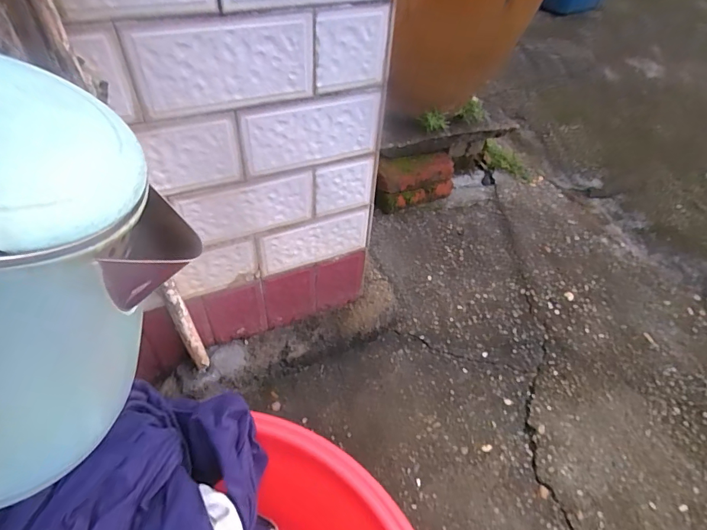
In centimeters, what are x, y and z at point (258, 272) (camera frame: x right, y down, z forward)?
(-16.1, 1.4, 70.3)

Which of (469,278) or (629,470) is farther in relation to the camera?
(469,278)

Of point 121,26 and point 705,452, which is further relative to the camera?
point 705,452

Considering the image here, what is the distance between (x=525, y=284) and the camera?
986 millimetres

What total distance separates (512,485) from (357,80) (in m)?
0.661

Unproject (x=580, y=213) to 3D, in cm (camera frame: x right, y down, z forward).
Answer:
(69.7, -15.9, 127.8)

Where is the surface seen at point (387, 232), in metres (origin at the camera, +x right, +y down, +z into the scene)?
(0.090, -0.086, 1.109)

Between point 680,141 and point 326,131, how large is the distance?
5.785 ft

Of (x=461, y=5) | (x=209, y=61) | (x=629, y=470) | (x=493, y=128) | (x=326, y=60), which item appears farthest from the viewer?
(x=493, y=128)

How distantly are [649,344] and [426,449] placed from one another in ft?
1.841

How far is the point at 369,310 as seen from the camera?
86.6 centimetres

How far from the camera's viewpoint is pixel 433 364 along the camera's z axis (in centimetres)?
83.0

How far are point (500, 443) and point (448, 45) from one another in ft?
2.949

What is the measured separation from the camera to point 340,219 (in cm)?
70.5

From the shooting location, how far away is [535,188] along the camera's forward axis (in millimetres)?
1310

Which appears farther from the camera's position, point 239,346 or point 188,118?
point 239,346

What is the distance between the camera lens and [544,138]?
5.824ft

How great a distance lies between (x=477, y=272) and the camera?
101.0cm

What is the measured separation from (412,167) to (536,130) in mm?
960

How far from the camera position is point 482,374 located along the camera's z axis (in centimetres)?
80.9

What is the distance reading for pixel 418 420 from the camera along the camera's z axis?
749 millimetres

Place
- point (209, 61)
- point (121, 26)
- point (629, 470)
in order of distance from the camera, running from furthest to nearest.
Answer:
point (629, 470)
point (209, 61)
point (121, 26)

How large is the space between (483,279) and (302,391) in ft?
1.634
